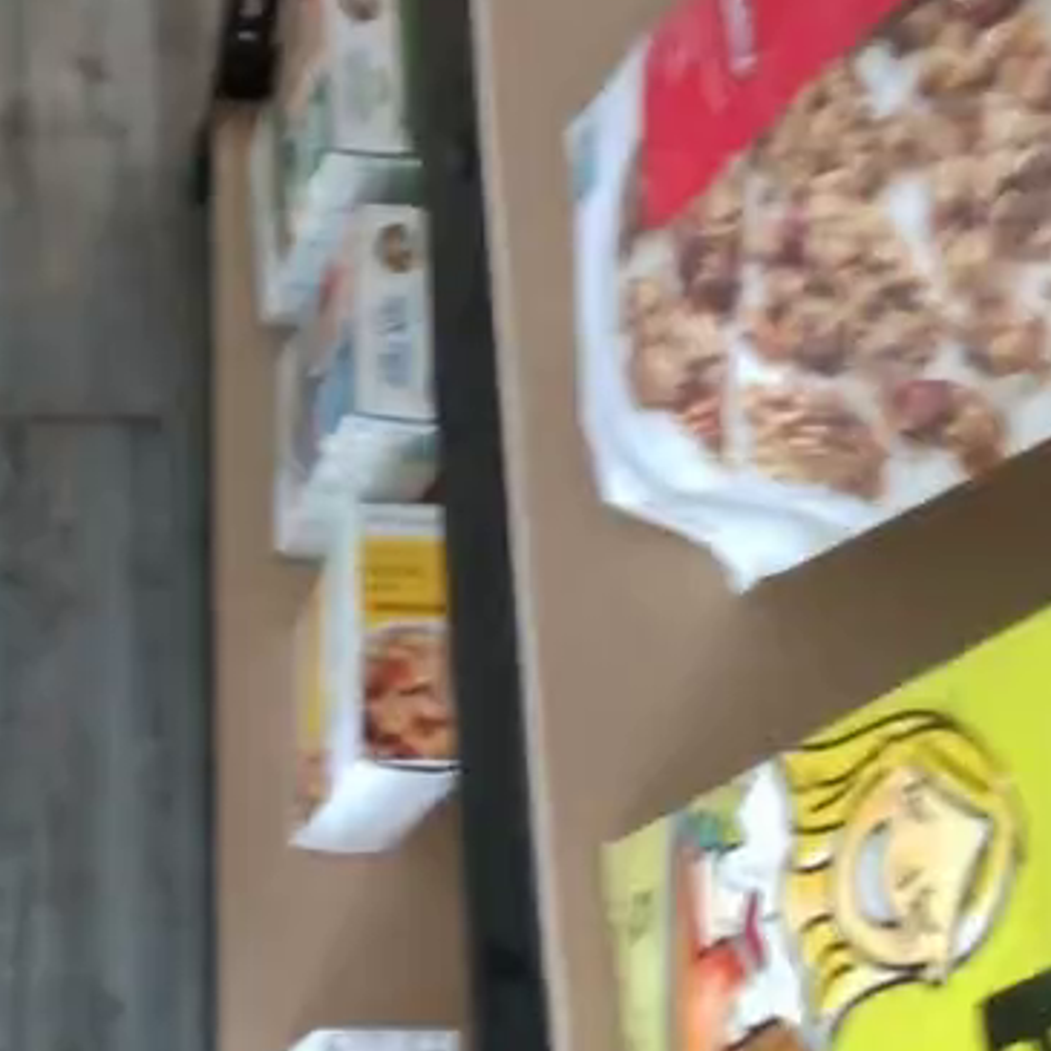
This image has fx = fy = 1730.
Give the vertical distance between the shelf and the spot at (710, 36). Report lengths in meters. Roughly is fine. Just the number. 0.07
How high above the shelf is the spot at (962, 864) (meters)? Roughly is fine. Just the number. 0.12
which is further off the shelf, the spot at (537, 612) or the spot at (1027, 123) spot at (1027, 123)
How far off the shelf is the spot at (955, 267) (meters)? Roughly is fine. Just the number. 0.11
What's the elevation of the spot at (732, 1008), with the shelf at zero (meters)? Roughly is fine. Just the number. 0.05
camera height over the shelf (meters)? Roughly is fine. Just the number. 0.33
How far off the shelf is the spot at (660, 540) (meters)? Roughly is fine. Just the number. 0.00
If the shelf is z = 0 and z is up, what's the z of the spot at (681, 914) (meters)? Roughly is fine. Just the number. 0.04
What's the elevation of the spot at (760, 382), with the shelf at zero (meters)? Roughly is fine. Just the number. 0.06
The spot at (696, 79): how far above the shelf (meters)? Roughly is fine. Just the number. 0.06
